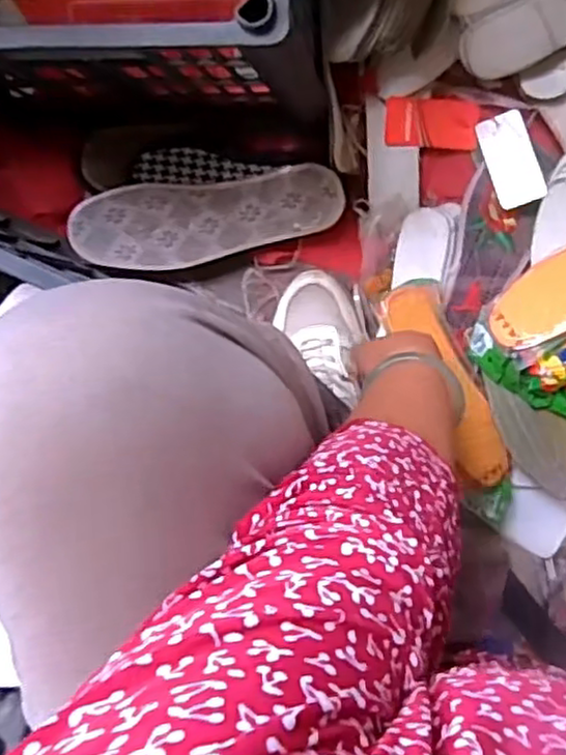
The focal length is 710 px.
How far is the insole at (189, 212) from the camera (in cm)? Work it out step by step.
Opposite edges: (67, 238), (345, 204)
Real span ≈ 27.0 cm
Span in pixels = √((345 - 67)² + (238 - 204)²) = 280 px
Distance from the camera = focal length · real span / span in pixels = 710 · 27.0 / 280 = 68.5 cm
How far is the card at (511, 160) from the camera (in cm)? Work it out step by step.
Opposite edges: (494, 115), (526, 205)
Real span ≈ 9.2 cm
Span in pixels = √((526 - 494)² + (205 - 115)²) = 96 px
Distance from the camera = focal length · real span / span in pixels = 710 · 9.2 / 96 = 68.0 cm
